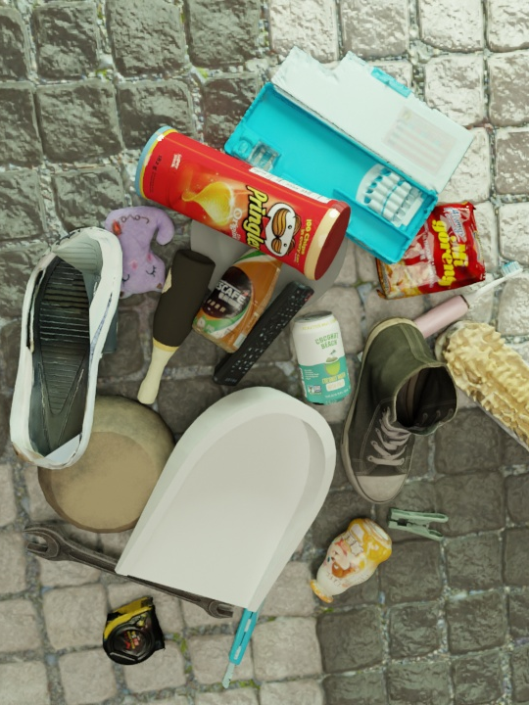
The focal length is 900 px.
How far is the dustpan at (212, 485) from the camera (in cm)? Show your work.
Edges: (287, 394), (189, 593)
Actual size parallel to the image plane ≈ 25.5 cm
Size in pixels = sqrt((287 - 189)^2 + (593 - 394)^2) = 222 px
Distance from the camera = focal length * actual size / size in pixels = 900 * 25.5 / 222 = 103.4 cm
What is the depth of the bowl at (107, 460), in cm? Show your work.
Edges: (135, 400), (73, 525)
Actual size parallel to the image plane ≈ 16.0 cm
Size in pixels = sqrt((135 - 73)^2 + (525 - 400)^2) = 140 px
Distance from the camera = focal length * actual size / size in pixels = 900 * 16.0 / 140 = 102.9 cm
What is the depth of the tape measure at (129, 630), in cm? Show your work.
Edges: (134, 600), (134, 664)
Actual size parallel to the image plane ≈ 7.8 cm
Size in pixels = 664 - 600 = 64 px
Distance from the camera = focal length * actual size / size in pixels = 900 * 7.8 / 64 = 109.7 cm
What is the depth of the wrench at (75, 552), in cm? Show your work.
Edges: (24, 532), (232, 616)
Actual size parallel to the image plane ≈ 26.8 cm
Size in pixels = sqrt((232 - 24)^2 + (616 - 532)^2) = 224 px
Distance from the camera = focal length * actual size / size in pixels = 900 * 26.8 / 224 = 107.7 cm
